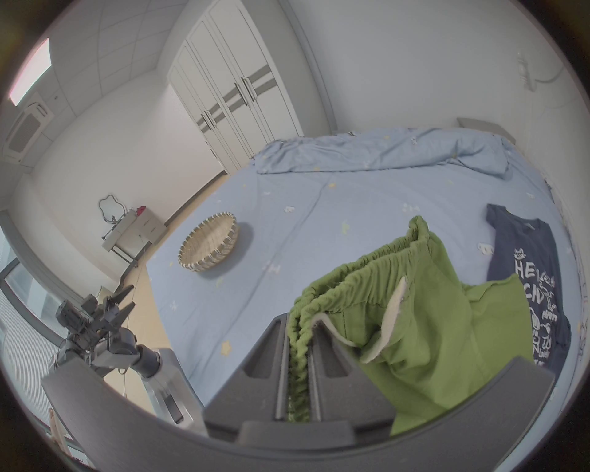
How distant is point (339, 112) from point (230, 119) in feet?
3.643

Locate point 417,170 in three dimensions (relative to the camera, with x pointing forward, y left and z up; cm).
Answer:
(47.3, -45.1, 24.1)

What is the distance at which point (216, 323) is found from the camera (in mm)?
373

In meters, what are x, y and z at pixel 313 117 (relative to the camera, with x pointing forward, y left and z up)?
(1.207, -0.164, 1.041)

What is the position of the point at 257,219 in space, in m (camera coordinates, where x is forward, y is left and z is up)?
(0.626, 0.147, 0.066)

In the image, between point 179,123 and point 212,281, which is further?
point 179,123

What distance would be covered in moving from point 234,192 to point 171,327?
80.0 centimetres

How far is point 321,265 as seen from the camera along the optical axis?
0.381m

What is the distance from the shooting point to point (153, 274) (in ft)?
2.350

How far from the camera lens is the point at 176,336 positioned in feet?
1.256

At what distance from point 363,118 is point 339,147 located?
3.124ft

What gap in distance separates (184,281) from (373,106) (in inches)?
71.37

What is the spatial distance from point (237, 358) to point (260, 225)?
43.9cm

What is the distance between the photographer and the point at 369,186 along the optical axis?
508mm

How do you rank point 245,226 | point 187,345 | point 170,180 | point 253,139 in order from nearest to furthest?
1. point 187,345
2. point 245,226
3. point 253,139
4. point 170,180

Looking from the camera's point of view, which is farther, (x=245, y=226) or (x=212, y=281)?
(x=245, y=226)

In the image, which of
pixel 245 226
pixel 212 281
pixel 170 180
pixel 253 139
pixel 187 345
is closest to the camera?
pixel 187 345

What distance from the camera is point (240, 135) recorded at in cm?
151.5

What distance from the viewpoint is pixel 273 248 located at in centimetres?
48.3

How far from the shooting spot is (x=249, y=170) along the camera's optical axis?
45.95 inches

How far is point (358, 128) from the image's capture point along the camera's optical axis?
4.287ft

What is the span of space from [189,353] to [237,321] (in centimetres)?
19.3

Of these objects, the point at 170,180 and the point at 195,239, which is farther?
the point at 170,180
